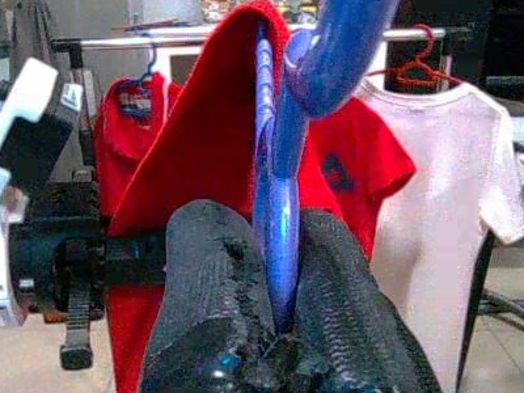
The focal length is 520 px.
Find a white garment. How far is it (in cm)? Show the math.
Pixel: (464, 193)
Opposite edges: (438, 93), (458, 360)
Size in the image = √((458 - 438)² + (360 - 93)²) = 268 px
Real size ≈ 54.3 cm
Depth = focal length · real size / size in the image = 520 · 54.3 / 268 = 105.4 cm
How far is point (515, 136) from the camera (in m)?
0.919
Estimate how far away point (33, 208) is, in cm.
25.9
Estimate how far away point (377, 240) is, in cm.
109.8
